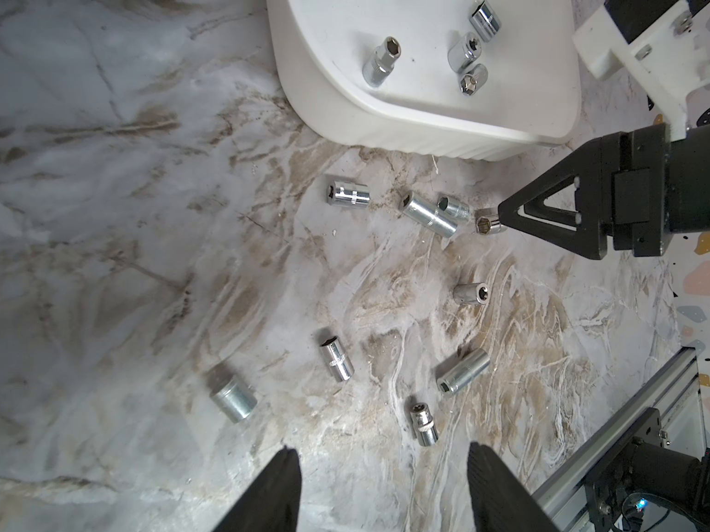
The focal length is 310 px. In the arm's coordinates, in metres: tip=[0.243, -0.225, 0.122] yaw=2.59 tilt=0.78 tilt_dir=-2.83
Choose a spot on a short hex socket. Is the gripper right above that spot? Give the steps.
Short hex socket: pixel (486, 223)
Going straight down, the gripper lands at: (286, 391)
Offset right in the picture ~ 0.166 m
Offset up in the picture ~ 0.118 m
Picture right, in the arm's axes = (cos(yaw), sin(yaw)) = (cos(2.59), sin(2.59)) = (-0.852, 0.524)
Picture up, in the arm's axes = (-sin(yaw), cos(yaw)) = (-0.524, -0.852)
Move = offset right * picture right + offset up * picture up = 0.166 * (-0.852, 0.524) + 0.118 * (-0.524, -0.852) = (-0.203, -0.014) m
New position = tip + move = (0.243, -0.225) + (-0.203, -0.014) = (0.040, -0.239) m
Length of the move = sqrt((-0.203)**2 + (-0.014)**2) = 0.203 m
Lined up (within 0.02 m)? 0.203 >= 0.02, so no
